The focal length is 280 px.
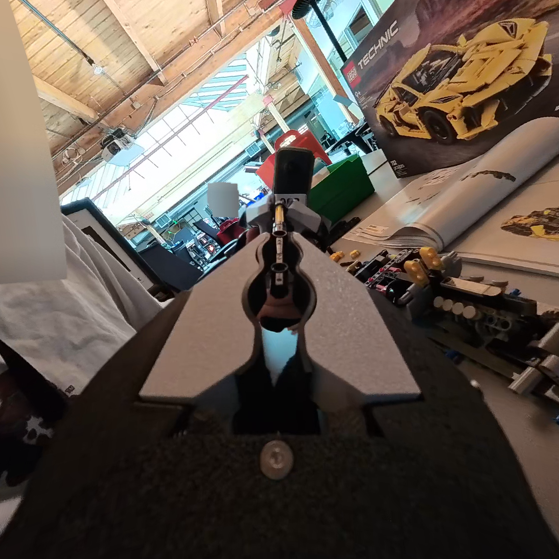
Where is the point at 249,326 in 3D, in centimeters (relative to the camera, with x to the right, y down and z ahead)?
(-0.8, 1.3, 8.2)

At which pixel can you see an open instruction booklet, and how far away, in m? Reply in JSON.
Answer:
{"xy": [528, 213], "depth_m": 0.256}

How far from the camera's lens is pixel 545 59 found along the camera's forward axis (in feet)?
0.943

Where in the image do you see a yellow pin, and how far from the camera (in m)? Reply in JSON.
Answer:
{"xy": [279, 211], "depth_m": 0.173}

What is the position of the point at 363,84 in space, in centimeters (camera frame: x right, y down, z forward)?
(16.5, -38.1, 52.6)

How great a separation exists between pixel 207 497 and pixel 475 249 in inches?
11.90

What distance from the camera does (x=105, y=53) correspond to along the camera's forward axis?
354.0 cm

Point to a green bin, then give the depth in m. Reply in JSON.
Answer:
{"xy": [342, 184], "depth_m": 0.642}

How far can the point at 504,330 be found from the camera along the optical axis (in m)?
0.157

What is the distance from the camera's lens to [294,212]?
197 millimetres

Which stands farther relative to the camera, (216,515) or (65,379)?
(65,379)

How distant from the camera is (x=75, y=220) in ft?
2.294

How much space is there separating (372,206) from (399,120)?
165 millimetres

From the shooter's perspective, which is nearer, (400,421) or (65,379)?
(400,421)

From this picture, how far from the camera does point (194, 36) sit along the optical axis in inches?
169.05

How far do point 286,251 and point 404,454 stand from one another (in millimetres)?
93

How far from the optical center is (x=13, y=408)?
21.9 cm

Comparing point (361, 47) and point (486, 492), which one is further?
point (361, 47)

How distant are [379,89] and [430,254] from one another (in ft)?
1.493

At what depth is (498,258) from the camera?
0.236 m
